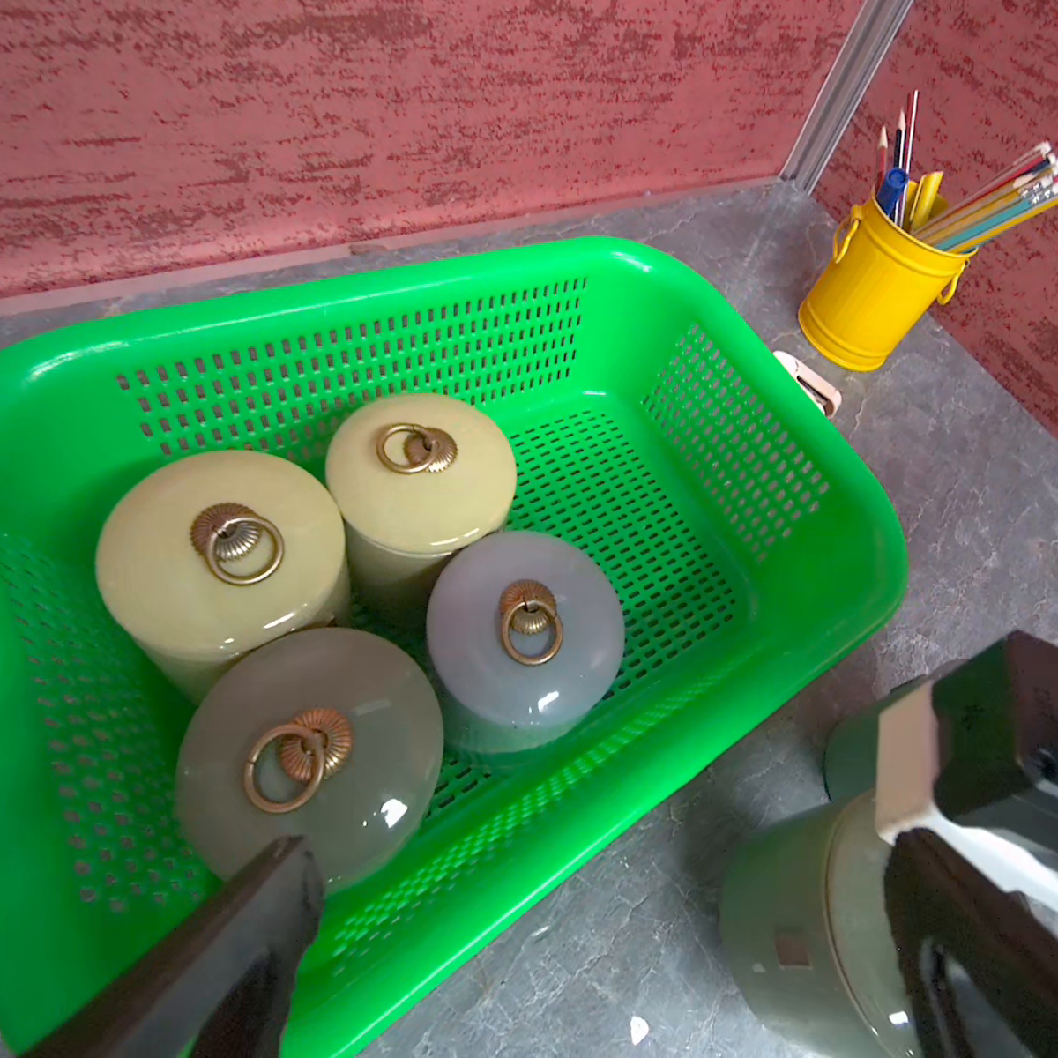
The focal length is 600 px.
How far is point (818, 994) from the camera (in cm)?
21.1
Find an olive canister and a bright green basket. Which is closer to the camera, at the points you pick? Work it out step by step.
Olive canister: pixel (224, 534), depth ≈ 21.3 cm
Bright green basket: pixel (682, 460), depth ≈ 41.0 cm
Comparison: 21.3 < 41.0
Closer to the camera: olive canister
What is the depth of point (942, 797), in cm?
12.7
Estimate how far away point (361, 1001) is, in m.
0.163
